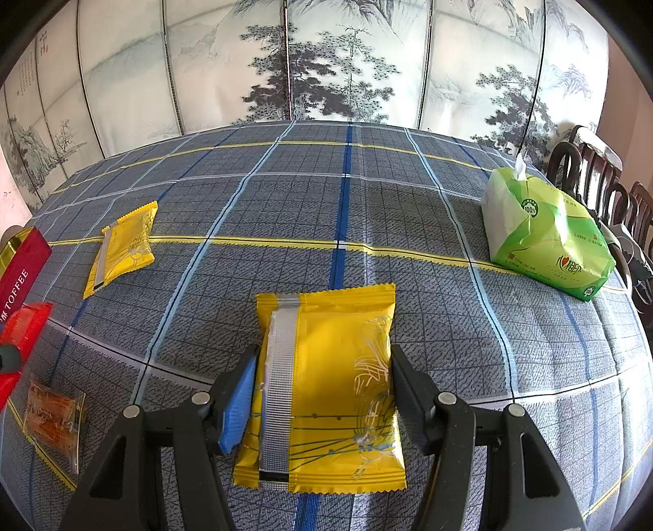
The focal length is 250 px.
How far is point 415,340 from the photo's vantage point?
0.128 metres

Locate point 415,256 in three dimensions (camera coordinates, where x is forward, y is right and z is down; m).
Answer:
(0.170, 0.067, -0.019)

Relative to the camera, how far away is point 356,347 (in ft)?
0.340

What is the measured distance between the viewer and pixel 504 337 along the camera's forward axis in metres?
0.125

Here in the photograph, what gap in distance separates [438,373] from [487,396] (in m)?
0.034

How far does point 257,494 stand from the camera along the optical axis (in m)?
0.079

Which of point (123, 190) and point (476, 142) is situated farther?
point (476, 142)

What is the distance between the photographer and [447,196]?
227mm

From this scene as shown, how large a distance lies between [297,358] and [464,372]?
9.0cm

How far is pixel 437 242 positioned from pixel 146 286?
0.225 metres

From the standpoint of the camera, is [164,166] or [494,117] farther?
[494,117]

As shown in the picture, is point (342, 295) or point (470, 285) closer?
point (342, 295)

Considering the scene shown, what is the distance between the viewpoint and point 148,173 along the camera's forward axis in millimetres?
294

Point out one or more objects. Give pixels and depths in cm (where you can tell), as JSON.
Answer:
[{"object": "silver seam strip", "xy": [279, 388], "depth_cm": 9.2}, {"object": "green tissue pack", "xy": [547, 241]}]

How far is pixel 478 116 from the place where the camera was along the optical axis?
68.0cm

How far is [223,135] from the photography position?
14.63 inches

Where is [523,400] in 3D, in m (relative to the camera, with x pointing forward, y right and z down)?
(0.098, 0.116, 0.068)

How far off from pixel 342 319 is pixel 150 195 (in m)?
0.286
